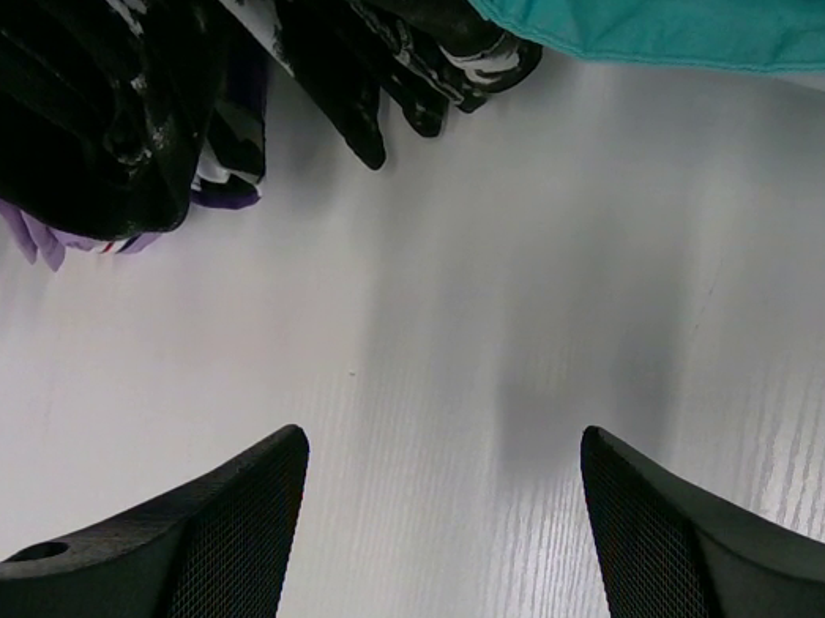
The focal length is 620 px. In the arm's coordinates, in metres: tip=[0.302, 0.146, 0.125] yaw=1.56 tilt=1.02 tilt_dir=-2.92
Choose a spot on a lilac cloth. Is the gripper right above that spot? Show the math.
Lilac cloth: pixel (35, 237)
Going straight down, the gripper lands at: (544, 426)
Gap right in the picture ≈ -0.205 m
Gap up in the picture ≈ 0.082 m
Picture right, in the arm's axes = (cos(yaw), sin(yaw)) = (cos(1.56), sin(1.56)) = (0.011, 1.000)
Picture up, in the arm's axes = (-sin(yaw), cos(yaw)) = (-1.000, 0.011)
Move = gap right × picture right + gap up × picture up = -0.205 × (0.011, 1.000) + 0.082 × (-1.000, 0.011) = (-0.084, -0.204) m
New position = tip + move = (0.302, 0.146) + (-0.084, -0.204) = (0.218, -0.058) m
Distance to move = √((-0.084)² + (-0.204)²) = 0.221 m
Lined up (within 0.02 m)? 0.221 ≥ 0.02, so no
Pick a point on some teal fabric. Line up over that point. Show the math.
Teal fabric: pixel (764, 27)
Going straight down, the gripper lands at: (544, 426)
Gap right in the picture ≈ 0.071 m
Gap up in the picture ≈ 0.077 m
Picture right, in the arm's axes = (cos(yaw), sin(yaw)) = (cos(1.56), sin(1.56)) = (0.011, 1.000)
Picture up, in the arm's axes = (-sin(yaw), cos(yaw)) = (-1.000, 0.011)
Move = gap right × picture right + gap up × picture up = 0.071 × (0.011, 1.000) + 0.077 × (-1.000, 0.011) = (-0.076, 0.072) m
New position = tip + move = (0.302, 0.146) + (-0.076, 0.072) = (0.226, 0.218) m
Distance to move = √((-0.076)² + 0.072²) = 0.105 m
Lined up to begin with (within 0.02 m)? 0.105 ≥ 0.02, so no
